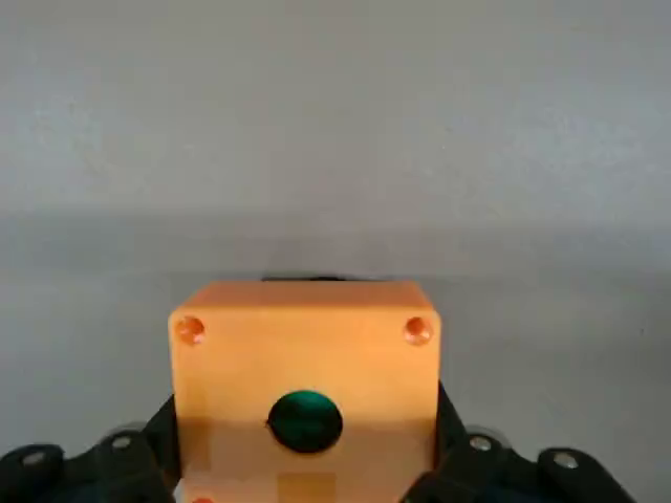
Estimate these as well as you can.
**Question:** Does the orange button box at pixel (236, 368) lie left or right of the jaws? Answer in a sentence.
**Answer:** To bring the tool in line with the orange button box at pixel (236, 368), nudge it left.

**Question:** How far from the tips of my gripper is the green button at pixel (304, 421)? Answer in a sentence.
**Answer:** The distance separating the green button at pixel (304, 421) from the fingertips is 1.4 in.

